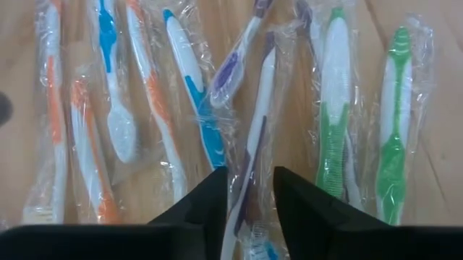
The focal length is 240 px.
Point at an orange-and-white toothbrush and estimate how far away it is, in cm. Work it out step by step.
Position in the image: (90, 158)
Edge pixels: (76, 157), (101, 150)
Span in the image = sqrt((101 - 76)^2 + (157 - 150)^2) = 26 px
True span ≈ 1.5 cm
Depth = focal length * true span / span in the image = 240 * 1.5 / 26 = 13.8 cm
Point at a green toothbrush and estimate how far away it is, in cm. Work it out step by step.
Position in the image: (336, 82)
Edge pixels: (321, 102), (349, 103)
Span in the image = sqrt((349 - 321)^2 + (103 - 102)^2) = 28 px
True span ≈ 1.5 cm
Depth = focal length * true span / span in the image = 240 * 1.5 / 28 = 12.9 cm
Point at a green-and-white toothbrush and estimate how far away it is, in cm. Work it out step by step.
Position in the image: (396, 96)
Edge pixels: (381, 124), (408, 126)
Span in the image = sqrt((408 - 381)^2 + (126 - 124)^2) = 27 px
True span ≈ 1.4 cm
Depth = focal length * true span / span in the image = 240 * 1.4 / 27 = 12.4 cm
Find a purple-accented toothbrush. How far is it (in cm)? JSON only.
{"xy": [227, 79], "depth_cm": 13.2}
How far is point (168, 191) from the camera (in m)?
0.126
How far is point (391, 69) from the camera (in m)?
0.138
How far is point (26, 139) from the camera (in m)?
0.142
